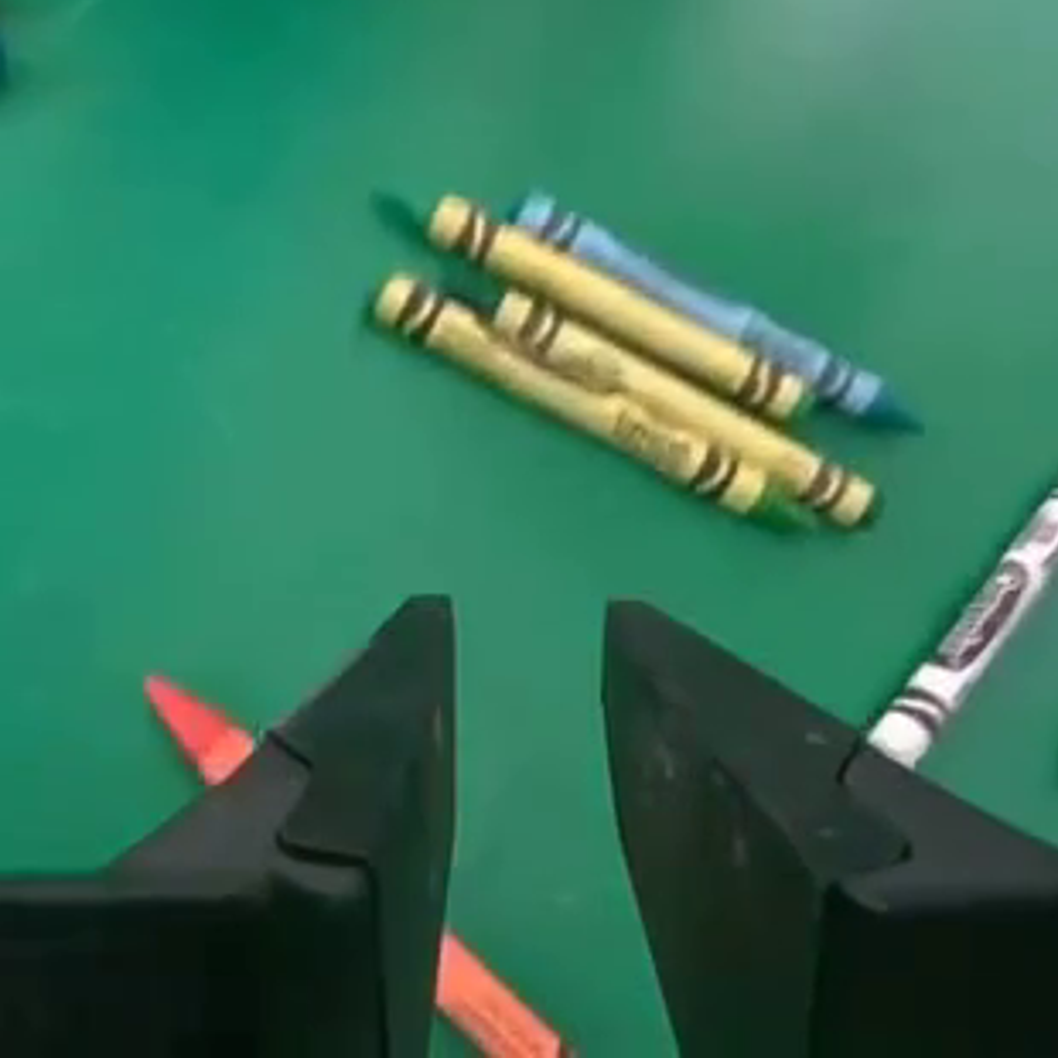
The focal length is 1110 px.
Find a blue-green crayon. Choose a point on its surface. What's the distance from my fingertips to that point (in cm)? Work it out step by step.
Where the fingertips would meet: at (535, 647), depth ≈ 11.0 cm
Blue-green crayon: at (851, 390), depth ≈ 21.2 cm
Ahead = object depth - fingertip depth = 21.2 - 11.0 = 10.2 cm
Right of the fingertips ≈ 7.0 cm
Down from the fingertips ≈ -3.1 cm
Distance = √(ahead² + right² + down²) = √(10.2² + 7.0² + (-3.1)²) = 12.8 cm
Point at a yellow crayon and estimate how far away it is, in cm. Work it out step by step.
Pixel: (595, 360)
Edge pixels: (499, 308), (872, 515)
Span in pixels = √((872 - 499)² + (515 - 308)²) = 427 px
Real span ≈ 7.9 cm
Distance = focal length · real span / span in pixels = 1110 · 7.9 / 427 = 20.5 cm
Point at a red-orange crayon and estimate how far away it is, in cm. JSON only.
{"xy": [479, 1005], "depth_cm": 16.2}
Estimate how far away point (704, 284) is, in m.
0.22
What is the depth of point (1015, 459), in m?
0.22
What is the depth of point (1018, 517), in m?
0.22
